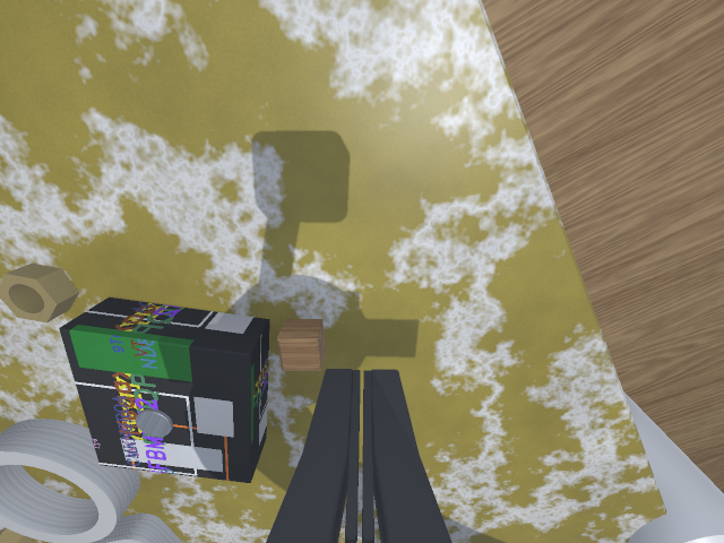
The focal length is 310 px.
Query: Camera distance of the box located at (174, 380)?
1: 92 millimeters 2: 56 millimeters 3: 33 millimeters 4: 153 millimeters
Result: 4
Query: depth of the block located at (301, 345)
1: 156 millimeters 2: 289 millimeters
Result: 1
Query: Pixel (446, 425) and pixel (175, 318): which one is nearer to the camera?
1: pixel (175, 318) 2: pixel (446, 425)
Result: 1
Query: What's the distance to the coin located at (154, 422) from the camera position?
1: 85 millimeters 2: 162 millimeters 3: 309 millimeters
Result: 2
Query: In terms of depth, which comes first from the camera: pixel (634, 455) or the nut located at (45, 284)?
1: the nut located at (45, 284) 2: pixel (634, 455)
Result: 1
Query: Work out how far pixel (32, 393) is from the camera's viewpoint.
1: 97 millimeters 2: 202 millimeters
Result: 2
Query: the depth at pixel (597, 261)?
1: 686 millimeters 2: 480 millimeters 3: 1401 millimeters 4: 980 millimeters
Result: 4
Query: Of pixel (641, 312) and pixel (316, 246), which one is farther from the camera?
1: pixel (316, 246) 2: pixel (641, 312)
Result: 2
